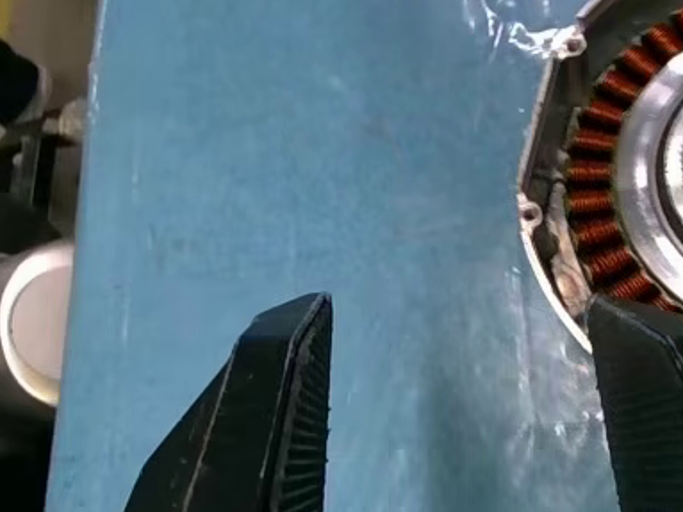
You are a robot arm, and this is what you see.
**Question:** Measure how far point <450, 41> and point <182, 207> are from each other.
(1) 37 centimeters (2) 22 centimeters (3) 8 centimeters (4) 13 centimeters
**Answer:** 3

**Question:** At what distance from the camera does point <434, 334> appear?
(1) 15 centimeters (2) 30 centimeters
**Answer:** 1

**Question:** So how far away from us is point <450, 41> in this picture?
(1) 28 centimeters (2) 17 centimeters (3) 11 centimeters
**Answer:** 2

**Question:** What's the depth to point <402, 495>?
(1) 15 centimeters (2) 32 centimeters (3) 22 centimeters (4) 10 centimeters
**Answer:** 1

**Question:** From where this photo was taken, how far away is point <321, 106>?
(1) 8 centimeters (2) 6 centimeters (3) 12 centimeters (4) 18 centimeters
**Answer:** 4

**Question:** Less than 12 centimeters between the lens and point <460, 99>?
(1) Yes (2) No
**Answer:** 2

**Question:** Check whether point <480, 400> lies at a greater depth than point <182, 207>.
(1) Yes (2) No
**Answer:** 2

